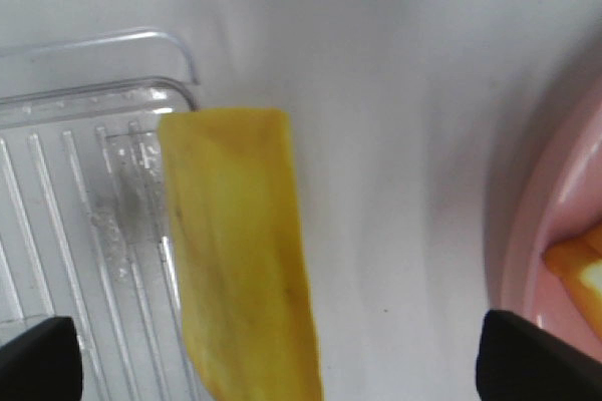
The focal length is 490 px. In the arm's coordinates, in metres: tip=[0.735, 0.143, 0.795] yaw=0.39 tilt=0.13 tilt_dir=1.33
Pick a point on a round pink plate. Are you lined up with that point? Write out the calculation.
Round pink plate: pixel (560, 205)
Spot straight below the gripper: (278, 348)
Error right in the picture ≈ 0.103 m
Error up in the picture ≈ 0.024 m
Picture right, in the arm's axes = (cos(yaw), sin(yaw)) = (cos(0.39), sin(0.39)) = (0.925, 0.380)
Picture up, in the arm's axes = (-sin(yaw), cos(yaw)) = (-0.380, 0.925)
Move = error right × picture right + error up × picture up = 0.103 × (0.925, 0.380) + 0.024 × (-0.380, 0.925) = (0.086, 0.061) m
Target = tip + move = (0.735, 0.143) + (0.086, 0.061) = (0.821, 0.204) m
Distance to move = √(0.086² + 0.061²) = 0.105 m
Lined up (within 0.02 m)? 0.105 ≥ 0.02, so no
